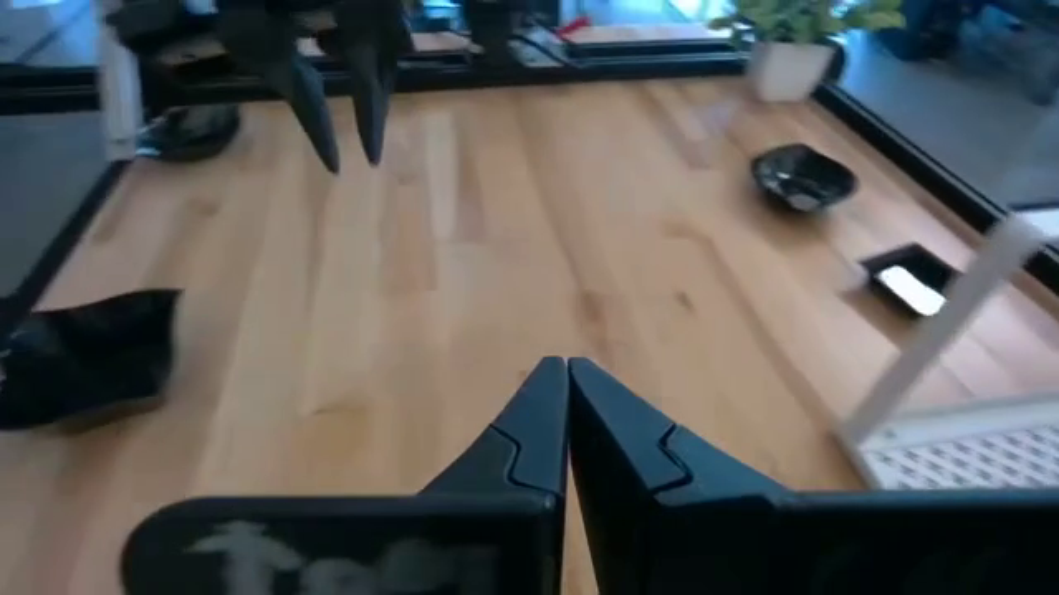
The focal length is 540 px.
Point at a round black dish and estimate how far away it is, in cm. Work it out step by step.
Pixel: (806, 182)
Opposite edges: (757, 158), (842, 201)
Size in pixels = sqrt((842 - 757)^2 + (201 - 158)^2) = 95 px
Actual size ≈ 7.7 cm
Depth = focal length * actual size / size in pixels = 540 * 7.7 / 95 = 43.8 cm
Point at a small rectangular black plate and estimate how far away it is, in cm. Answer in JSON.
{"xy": [910, 257], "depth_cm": 40.0}
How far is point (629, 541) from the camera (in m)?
0.068
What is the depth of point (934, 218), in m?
0.457
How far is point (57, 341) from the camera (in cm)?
31.2
